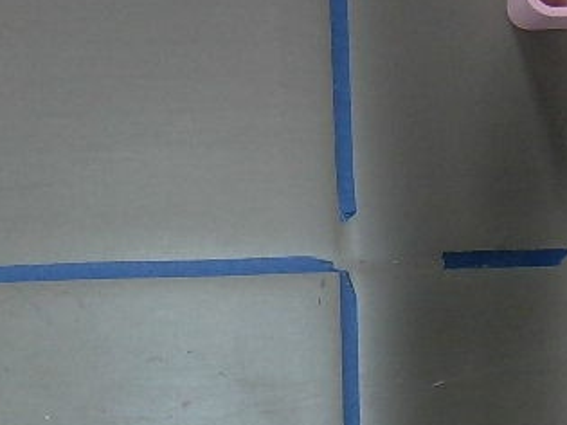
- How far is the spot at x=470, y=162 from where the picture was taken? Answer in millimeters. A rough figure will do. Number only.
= 477
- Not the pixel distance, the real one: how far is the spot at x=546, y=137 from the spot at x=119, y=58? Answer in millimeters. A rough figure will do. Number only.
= 249
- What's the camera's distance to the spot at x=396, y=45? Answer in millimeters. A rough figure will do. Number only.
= 477
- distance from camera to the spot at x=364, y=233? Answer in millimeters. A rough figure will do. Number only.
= 487
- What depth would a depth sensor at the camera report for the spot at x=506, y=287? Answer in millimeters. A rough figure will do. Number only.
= 480
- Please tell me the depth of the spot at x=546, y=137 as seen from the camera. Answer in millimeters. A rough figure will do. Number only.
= 472
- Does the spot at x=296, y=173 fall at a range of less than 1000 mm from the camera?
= Yes
